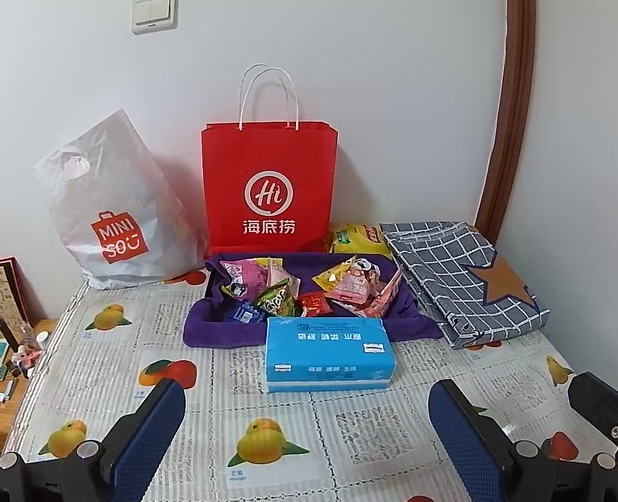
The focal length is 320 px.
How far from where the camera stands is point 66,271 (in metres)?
0.64

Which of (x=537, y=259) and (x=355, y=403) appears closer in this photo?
(x=355, y=403)

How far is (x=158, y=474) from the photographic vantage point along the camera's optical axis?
24.5 centimetres

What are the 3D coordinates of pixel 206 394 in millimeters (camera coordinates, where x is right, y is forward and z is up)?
(-127, 352, -173)

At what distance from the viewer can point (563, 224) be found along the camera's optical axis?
1.758 feet

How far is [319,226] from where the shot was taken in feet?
1.96

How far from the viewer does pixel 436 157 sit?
0.70 meters

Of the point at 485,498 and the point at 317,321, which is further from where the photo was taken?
the point at 317,321

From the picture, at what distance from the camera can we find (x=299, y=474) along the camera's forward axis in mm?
266

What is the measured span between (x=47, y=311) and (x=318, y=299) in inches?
30.31

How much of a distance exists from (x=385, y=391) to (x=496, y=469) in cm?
34.5

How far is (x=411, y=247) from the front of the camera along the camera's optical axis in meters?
0.65

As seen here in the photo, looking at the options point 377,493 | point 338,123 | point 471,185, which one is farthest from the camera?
point 471,185

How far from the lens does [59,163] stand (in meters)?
0.38

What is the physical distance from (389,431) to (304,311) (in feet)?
0.72

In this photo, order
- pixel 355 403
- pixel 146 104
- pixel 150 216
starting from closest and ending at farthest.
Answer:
pixel 355 403, pixel 150 216, pixel 146 104

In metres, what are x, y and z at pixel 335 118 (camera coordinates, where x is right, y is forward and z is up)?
(0.054, 0.618, 0.271)

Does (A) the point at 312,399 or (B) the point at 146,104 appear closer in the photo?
(A) the point at 312,399

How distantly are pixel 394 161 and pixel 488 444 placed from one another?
684 millimetres

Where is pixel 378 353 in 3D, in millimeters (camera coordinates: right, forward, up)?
(82, 360, -119)

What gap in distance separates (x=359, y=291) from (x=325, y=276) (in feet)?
0.30

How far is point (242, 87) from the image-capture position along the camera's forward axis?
1.805 ft

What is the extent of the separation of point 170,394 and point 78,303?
0.55 metres
